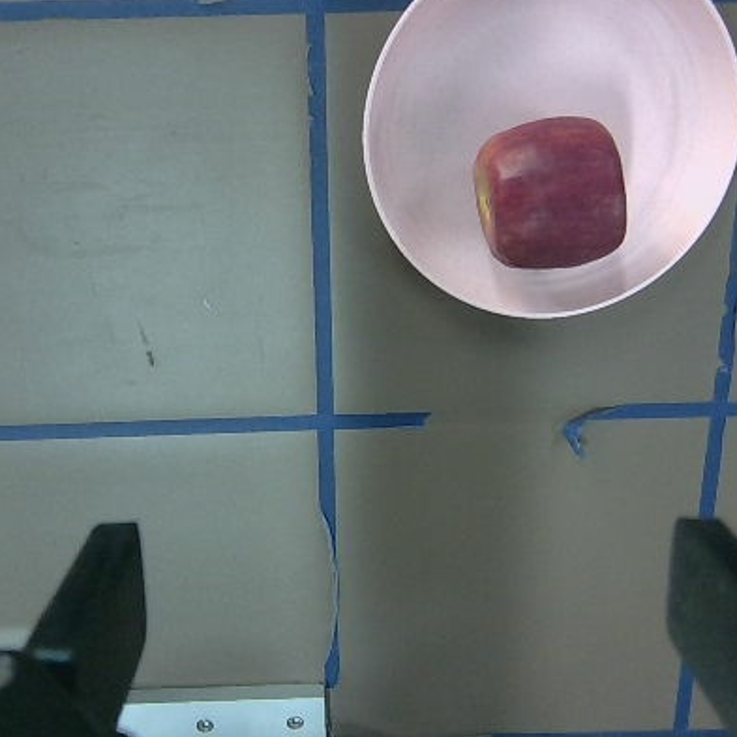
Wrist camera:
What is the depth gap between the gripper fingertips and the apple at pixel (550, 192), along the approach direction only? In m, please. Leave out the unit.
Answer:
0.27
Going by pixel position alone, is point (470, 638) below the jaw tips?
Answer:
yes
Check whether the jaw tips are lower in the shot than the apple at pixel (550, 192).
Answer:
yes
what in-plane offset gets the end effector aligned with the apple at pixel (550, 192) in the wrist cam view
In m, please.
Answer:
right 0.08 / up 0.05
